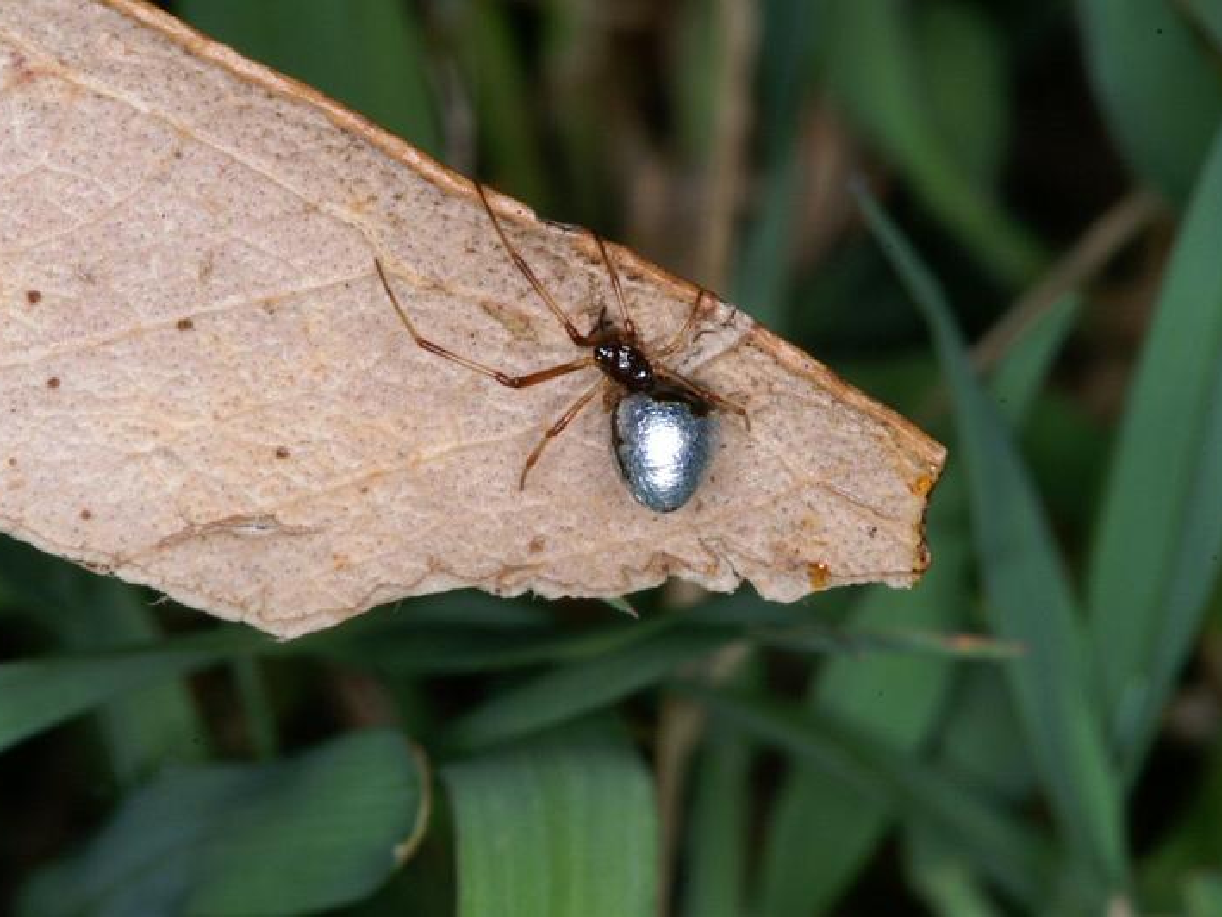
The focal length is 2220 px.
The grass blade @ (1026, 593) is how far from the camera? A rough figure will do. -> Approx. 0.05 m
